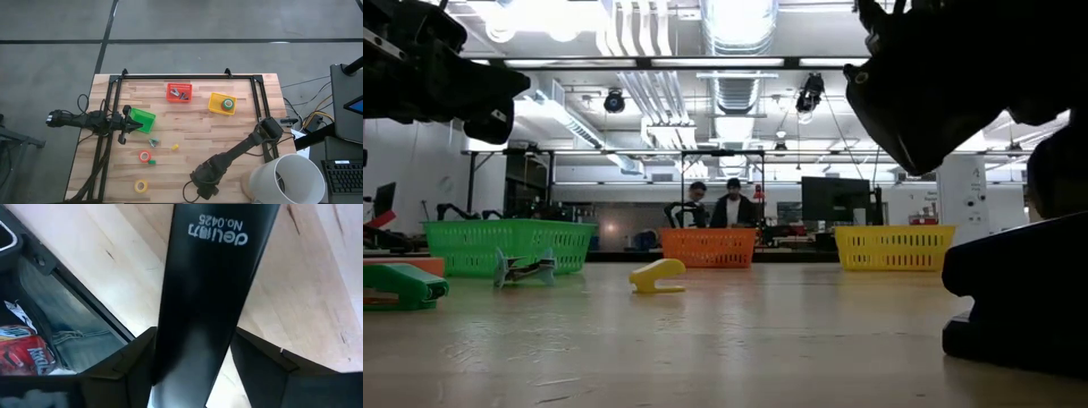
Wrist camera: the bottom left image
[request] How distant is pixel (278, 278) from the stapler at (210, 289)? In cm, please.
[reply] 4.3
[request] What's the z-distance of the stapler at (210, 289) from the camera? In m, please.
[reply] 0.070
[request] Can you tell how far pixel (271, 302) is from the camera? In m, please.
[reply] 0.099
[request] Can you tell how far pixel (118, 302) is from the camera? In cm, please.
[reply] 13.7
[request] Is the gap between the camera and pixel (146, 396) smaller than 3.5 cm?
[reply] no
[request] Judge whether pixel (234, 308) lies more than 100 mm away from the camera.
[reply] no
